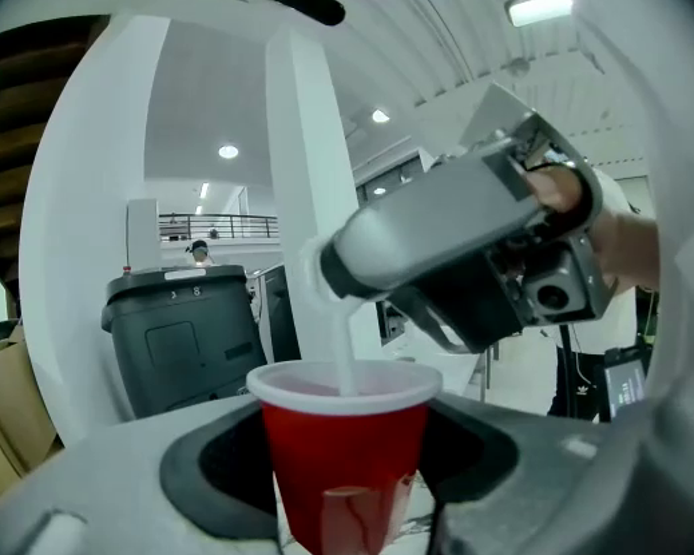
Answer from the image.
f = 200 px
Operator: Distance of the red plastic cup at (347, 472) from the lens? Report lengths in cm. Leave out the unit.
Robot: 4.9
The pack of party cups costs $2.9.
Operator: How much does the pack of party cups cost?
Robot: $2.9
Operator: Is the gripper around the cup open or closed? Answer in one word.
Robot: Open
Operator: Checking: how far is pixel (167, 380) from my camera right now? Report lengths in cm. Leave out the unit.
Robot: 45.7
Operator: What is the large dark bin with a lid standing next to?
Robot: A white pillar or wall
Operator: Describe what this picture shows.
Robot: A white liquid is being poured from a container held by a hand-held gripper device into a red cup with a white rim, inside a bright white room with a dark bin in the background.
